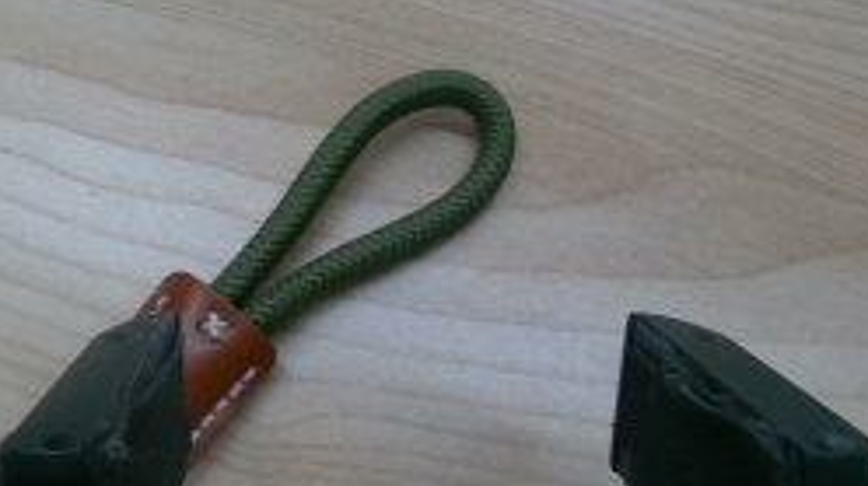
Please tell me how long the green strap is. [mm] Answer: 63 mm
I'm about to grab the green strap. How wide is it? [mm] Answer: 26 mm
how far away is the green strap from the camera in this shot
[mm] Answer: 141 mm
